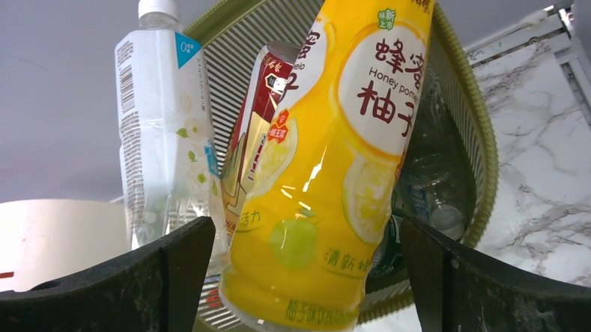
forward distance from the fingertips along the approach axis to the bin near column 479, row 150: 1.3 in
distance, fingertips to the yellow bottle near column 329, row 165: 1.4 in
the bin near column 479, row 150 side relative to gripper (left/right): right
